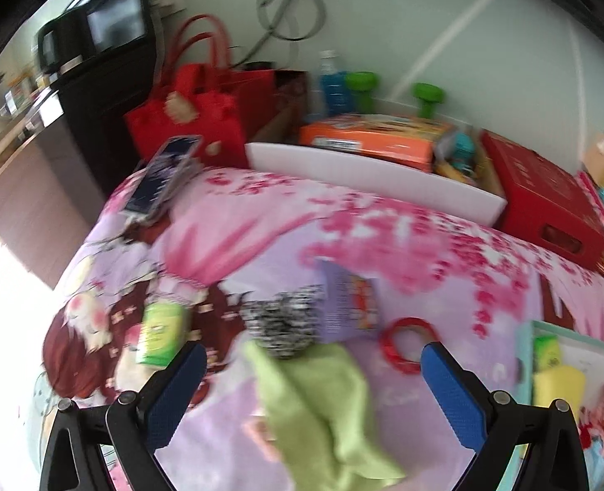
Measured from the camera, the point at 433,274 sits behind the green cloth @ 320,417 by 101 millimeters.
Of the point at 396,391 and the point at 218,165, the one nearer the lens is the point at 396,391.
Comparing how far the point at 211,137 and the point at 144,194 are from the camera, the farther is the point at 211,137.
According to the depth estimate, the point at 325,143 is 406 millimeters from the camera.
